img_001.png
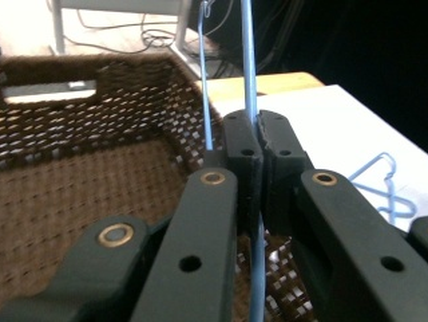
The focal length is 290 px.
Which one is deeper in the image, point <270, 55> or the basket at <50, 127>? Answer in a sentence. Looking at the basket at <50, 127> and point <270, 55>, the one further back is point <270, 55>.
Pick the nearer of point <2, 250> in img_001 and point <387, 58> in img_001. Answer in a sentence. Point <2, 250> in img_001 and point <387, 58> in img_001 differ in depth, and the closer of them is point <2, 250> in img_001.
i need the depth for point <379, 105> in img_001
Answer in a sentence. The range from the camera to point <379, 105> in img_001 is 49.5 in.
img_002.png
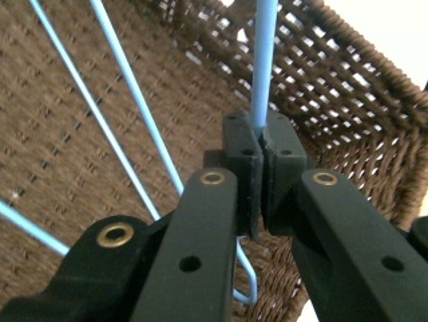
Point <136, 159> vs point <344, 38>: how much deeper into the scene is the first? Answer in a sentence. Subtracting the depth of point <344, 38> from that of point <136, 159> gives 2.4 in.
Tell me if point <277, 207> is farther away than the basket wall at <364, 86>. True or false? False
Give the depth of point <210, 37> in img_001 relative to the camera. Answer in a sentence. Point <210, 37> in img_001 lies at roughly 82.2 in from the camera.
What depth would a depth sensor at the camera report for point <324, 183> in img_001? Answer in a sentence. From where the picture was taken, point <324, 183> in img_001 is about 3.0 in away.
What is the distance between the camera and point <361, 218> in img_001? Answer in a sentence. Looking through the camera, point <361, 218> in img_001 is about 2.5 in away.
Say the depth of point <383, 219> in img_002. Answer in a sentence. Point <383, 219> in img_002 sits 2.5 in from the camera.
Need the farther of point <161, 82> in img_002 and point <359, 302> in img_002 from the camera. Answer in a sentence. Of point <161, 82> in img_002 and point <359, 302> in img_002, the one with the larger depth is point <161, 82> in img_002.
